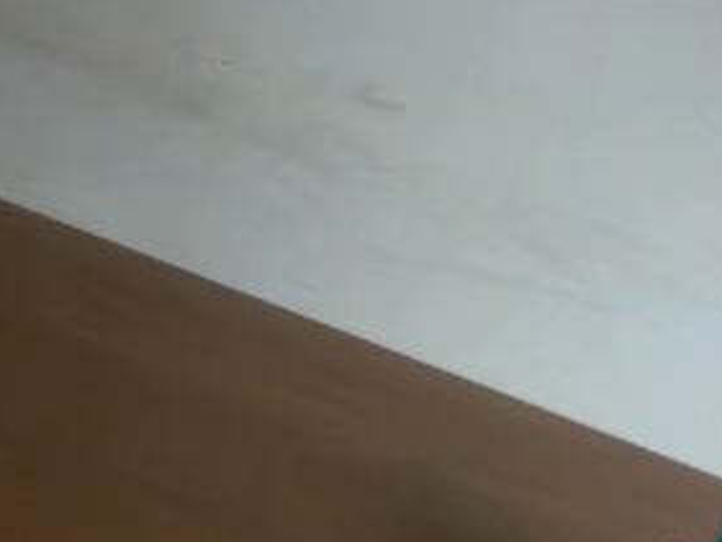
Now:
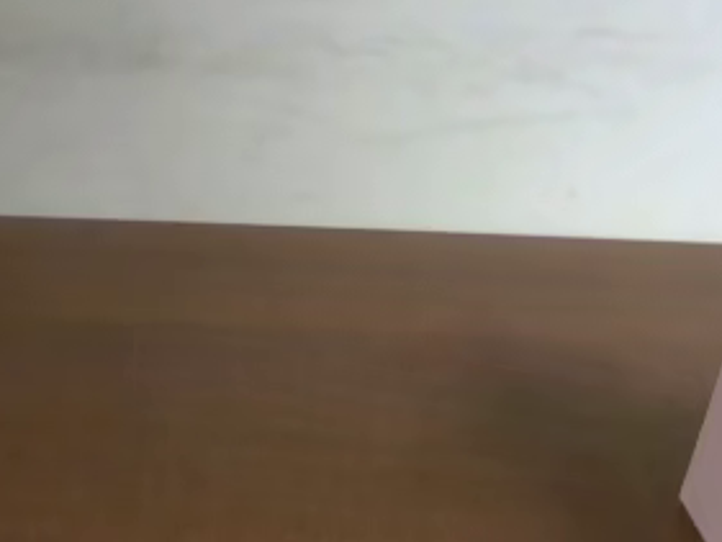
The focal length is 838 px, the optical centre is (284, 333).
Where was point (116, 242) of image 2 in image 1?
[106, 265]
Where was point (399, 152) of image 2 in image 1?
[396, 273]
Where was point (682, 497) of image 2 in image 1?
out of view
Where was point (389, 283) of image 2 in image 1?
[350, 393]
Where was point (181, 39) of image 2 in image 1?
[233, 102]
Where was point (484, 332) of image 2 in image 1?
[425, 470]
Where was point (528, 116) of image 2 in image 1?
[522, 282]
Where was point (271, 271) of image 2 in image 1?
[244, 343]
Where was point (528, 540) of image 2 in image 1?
out of view
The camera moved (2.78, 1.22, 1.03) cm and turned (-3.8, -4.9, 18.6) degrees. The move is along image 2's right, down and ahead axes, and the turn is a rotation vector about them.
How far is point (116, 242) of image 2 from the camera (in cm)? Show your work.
In image 1: (106, 265)
Lens distortion: small
With the camera's turn undone = (106, 265) rotated by (3.8, 4.9, -18.6) degrees = (157, 260)
Shift in x = 157 - 116 = 41 px
Pixels from centre = 157 - 284 = -127 px
Depth = (focal length * move right - pixels from centre * move ahead) / shift = (838 * 2.78 - (-127) * 1.03) / 41 = (2329.64 - (-130.81)) / 41 = 2460.45 / 41 = 60.0 cm
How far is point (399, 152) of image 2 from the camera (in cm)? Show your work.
In image 1: (396, 273)
Lens distortion: small
With the camera's turn undone = (396, 273) rotated by (3.8, 4.9, -18.6) degrees = (435, 171)
Shift in x = 435 - 399 = 36 px
Pixels from centre = 435 - 284 = 151 px
Depth = (focal length * move right - pixels from centre * move ahead) / shift = (838 * 2.78 - 151 * 1.03) / 36 = (2329.64 - 155.53) / 36 = 2174.11 / 36 = 60.4 cm
